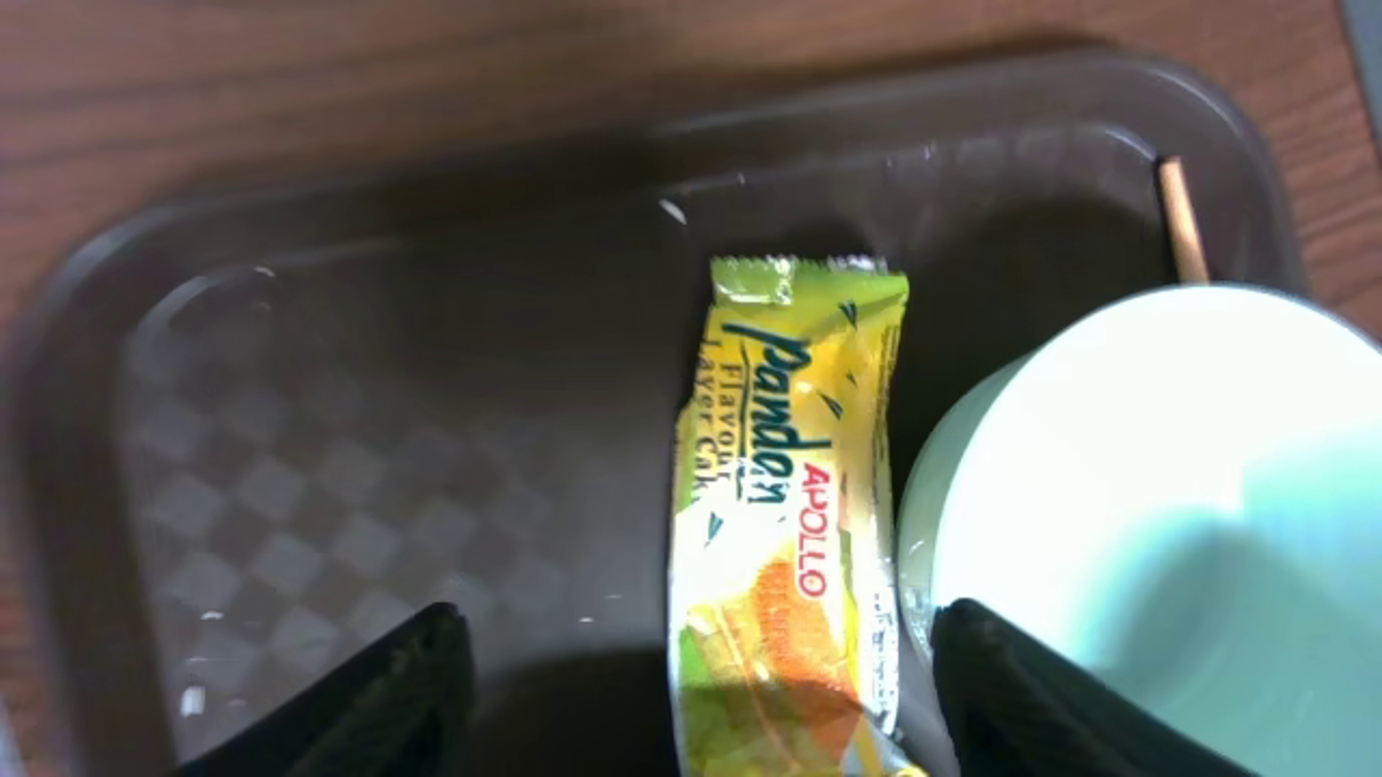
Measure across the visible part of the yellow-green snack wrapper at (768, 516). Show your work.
True span ≈ 5.0 cm
Opposite edges: (673, 519), (891, 514)
Apparent span = √((891 - 673)² + (519 - 514)²) = 218 px
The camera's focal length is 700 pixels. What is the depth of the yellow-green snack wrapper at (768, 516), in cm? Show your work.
Distance = focal length × true span / apparent span = 700 × 5.0 / 218 = 16.1 cm
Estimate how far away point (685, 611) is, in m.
0.16
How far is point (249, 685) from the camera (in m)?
0.16
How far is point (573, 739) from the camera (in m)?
0.17
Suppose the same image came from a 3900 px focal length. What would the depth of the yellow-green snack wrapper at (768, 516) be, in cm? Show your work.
Distance = focal length × true span / apparent span = 3900 × 5.0 / 218 = 89.4 cm
